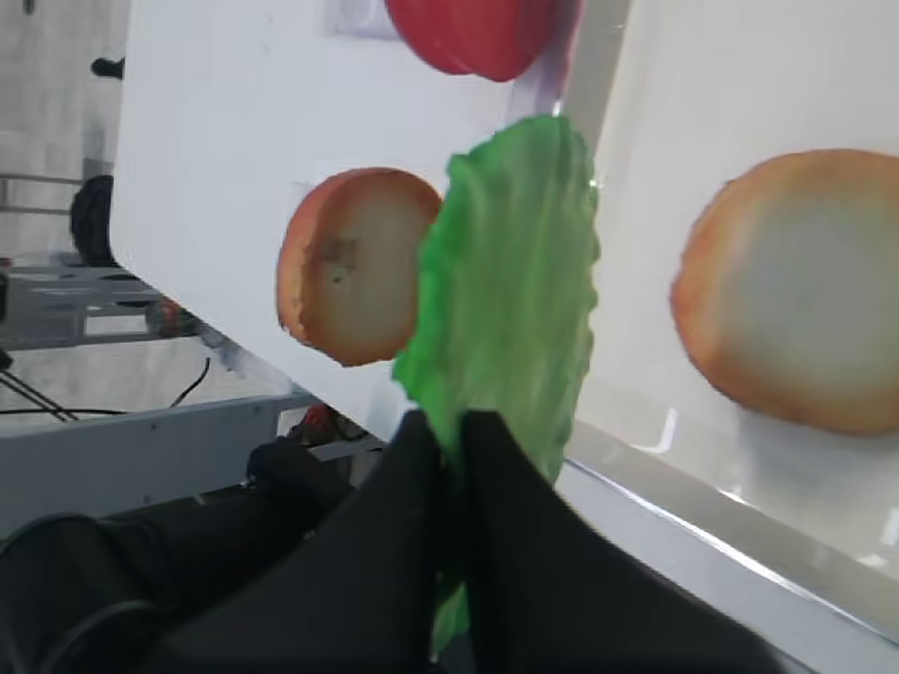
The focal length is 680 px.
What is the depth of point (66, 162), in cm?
324.6
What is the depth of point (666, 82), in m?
0.284
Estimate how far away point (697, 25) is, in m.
0.275
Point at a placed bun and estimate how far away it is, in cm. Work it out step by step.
Position in the image: (784, 294)
Edge pixels: (785, 156), (785, 419)
Span in pixels = 419 - 156 = 263 px
Actual span ~ 9.0 cm
Distance = focal length * actual span / span in pixels = 680 * 9.0 / 263 = 23.3 cm
